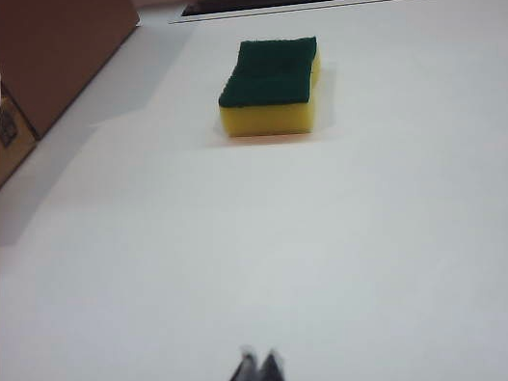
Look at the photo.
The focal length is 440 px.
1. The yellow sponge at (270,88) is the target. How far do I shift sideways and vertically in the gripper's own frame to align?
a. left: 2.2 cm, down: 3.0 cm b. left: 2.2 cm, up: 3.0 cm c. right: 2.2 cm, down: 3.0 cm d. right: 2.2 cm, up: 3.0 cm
a
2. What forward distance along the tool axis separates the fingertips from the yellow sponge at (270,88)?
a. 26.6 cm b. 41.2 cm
a
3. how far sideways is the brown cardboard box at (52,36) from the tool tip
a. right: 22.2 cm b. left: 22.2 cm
b
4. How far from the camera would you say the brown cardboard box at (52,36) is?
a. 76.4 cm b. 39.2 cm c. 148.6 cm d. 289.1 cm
b
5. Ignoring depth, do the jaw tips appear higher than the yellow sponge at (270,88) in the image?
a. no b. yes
a
